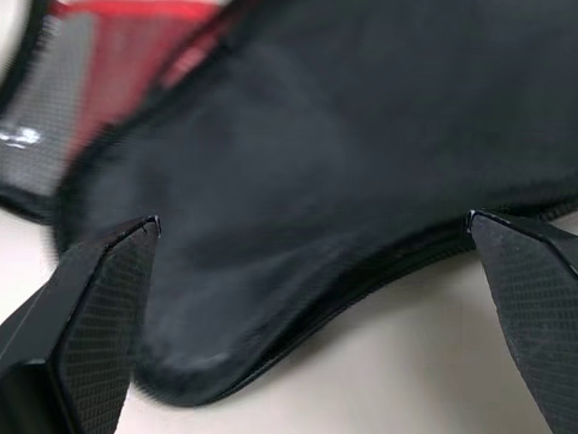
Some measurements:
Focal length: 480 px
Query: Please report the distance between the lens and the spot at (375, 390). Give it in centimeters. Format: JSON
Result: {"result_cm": 13.2}
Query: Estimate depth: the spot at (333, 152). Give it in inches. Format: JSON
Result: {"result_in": 6.6}
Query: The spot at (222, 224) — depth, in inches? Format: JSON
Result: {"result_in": 6.6}
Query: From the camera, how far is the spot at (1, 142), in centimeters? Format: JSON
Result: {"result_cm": 24.2}
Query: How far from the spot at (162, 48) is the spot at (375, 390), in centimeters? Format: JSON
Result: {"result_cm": 18.4}
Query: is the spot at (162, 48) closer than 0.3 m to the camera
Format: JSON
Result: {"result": true}
